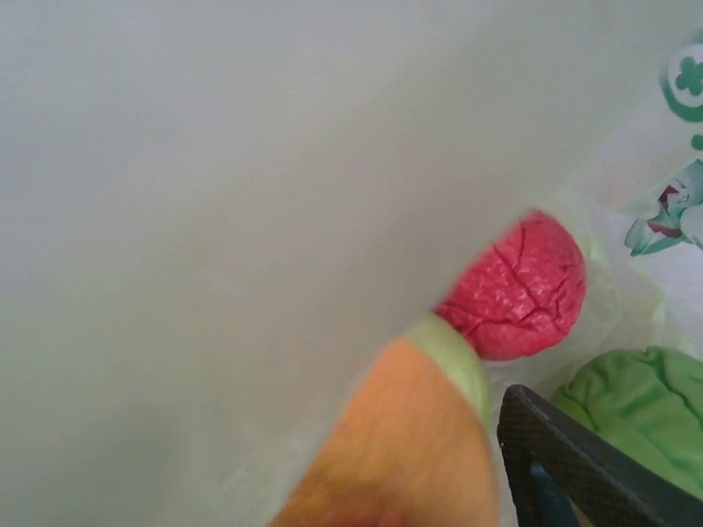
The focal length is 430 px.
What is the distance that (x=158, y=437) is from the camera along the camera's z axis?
175 mm

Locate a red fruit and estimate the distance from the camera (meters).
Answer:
(516,288), 0.149 meters

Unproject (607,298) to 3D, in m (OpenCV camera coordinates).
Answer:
(0.126, 0.018, 0.205)

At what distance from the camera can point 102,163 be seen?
0.19m

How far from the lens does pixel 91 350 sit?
177mm

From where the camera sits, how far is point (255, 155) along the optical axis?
0.688ft

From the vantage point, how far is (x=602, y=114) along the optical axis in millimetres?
253

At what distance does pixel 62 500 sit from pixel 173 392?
52 mm

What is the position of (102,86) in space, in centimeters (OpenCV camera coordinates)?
(-11.8, -8.4, 20.4)

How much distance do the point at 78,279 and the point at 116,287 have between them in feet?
0.05

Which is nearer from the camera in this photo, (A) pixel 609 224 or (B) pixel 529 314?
(B) pixel 529 314

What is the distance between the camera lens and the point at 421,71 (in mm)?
238

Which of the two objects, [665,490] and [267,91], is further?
[267,91]

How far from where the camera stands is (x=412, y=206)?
21.5 centimetres

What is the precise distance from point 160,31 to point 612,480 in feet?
0.84

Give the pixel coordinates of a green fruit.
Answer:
(637, 406)

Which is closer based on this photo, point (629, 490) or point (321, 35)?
point (629, 490)

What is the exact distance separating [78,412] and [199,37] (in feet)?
0.61

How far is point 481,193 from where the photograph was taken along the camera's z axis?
22.1 cm

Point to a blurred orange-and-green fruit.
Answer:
(412,445)
